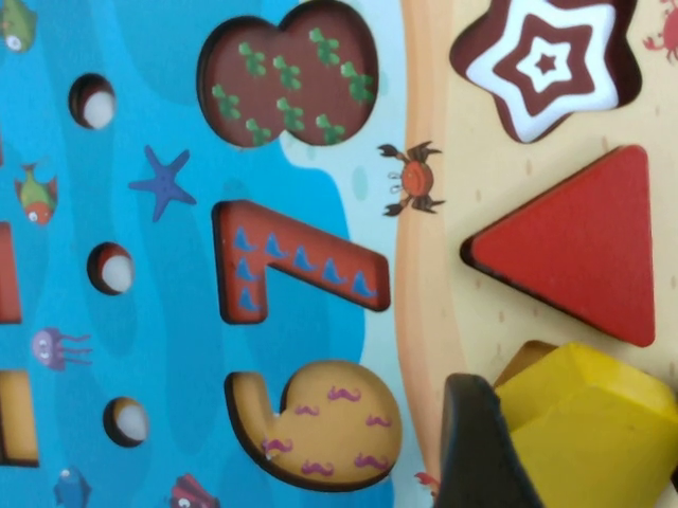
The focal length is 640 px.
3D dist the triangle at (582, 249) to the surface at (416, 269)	32 millimetres.
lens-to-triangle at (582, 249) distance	120 millimetres.
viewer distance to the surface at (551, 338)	127 millimetres.
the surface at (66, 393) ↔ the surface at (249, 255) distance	58 millimetres.
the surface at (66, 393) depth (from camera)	157 millimetres.
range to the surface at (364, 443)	142 millimetres.
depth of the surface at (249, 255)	143 millimetres.
